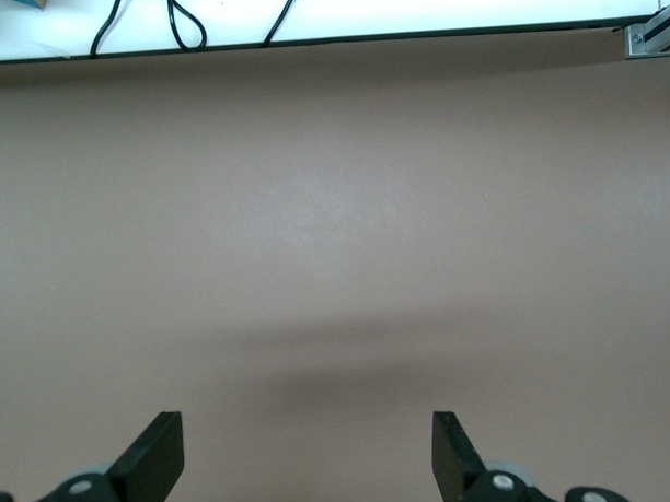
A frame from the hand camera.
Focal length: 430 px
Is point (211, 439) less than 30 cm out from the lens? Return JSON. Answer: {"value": false}
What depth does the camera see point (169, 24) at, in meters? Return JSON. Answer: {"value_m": 0.542}
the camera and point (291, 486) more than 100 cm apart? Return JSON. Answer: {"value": false}
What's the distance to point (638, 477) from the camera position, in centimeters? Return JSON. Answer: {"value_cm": 54.4}
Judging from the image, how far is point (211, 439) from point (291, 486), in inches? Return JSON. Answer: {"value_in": 4.7}
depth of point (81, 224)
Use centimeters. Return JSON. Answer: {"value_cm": 53.7}
